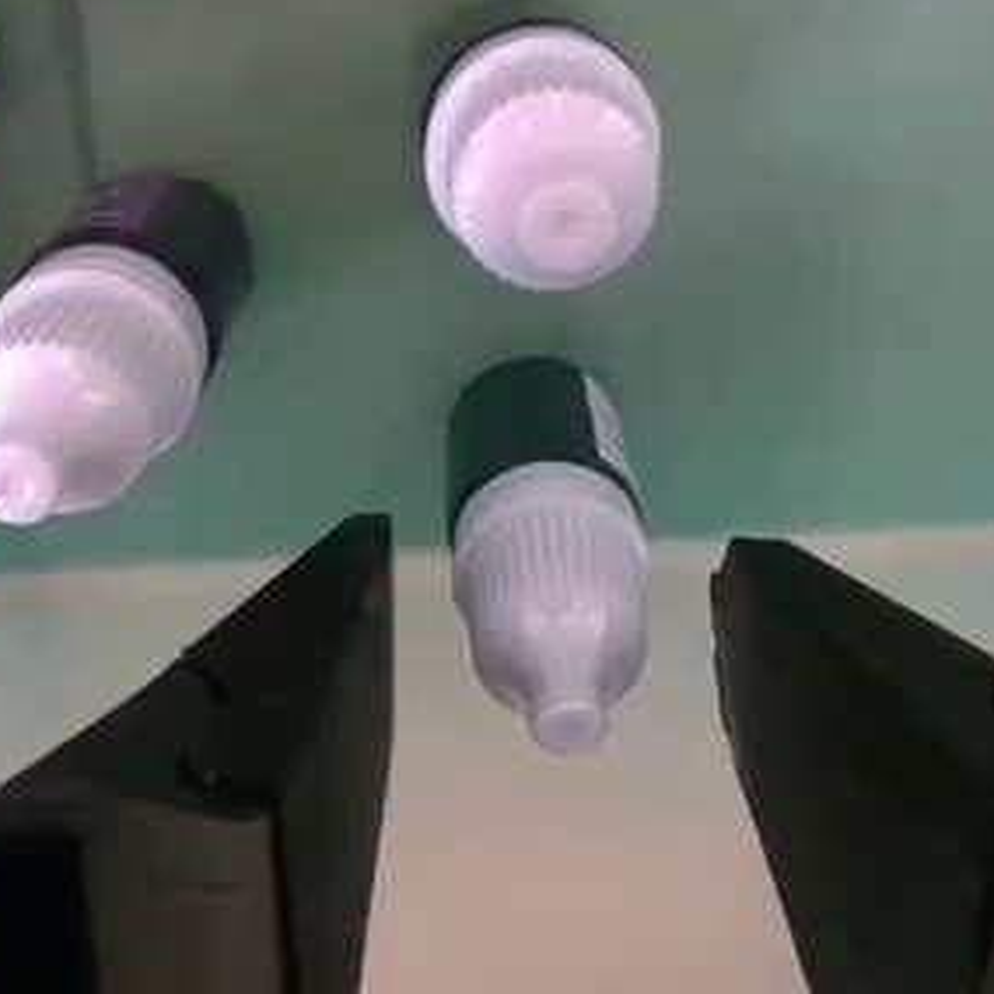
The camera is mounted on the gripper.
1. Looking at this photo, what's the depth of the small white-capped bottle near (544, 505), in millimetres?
98
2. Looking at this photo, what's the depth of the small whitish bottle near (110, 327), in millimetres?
86
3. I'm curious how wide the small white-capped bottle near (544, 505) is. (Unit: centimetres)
1.7
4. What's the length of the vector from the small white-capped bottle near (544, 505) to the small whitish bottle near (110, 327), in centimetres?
3.9
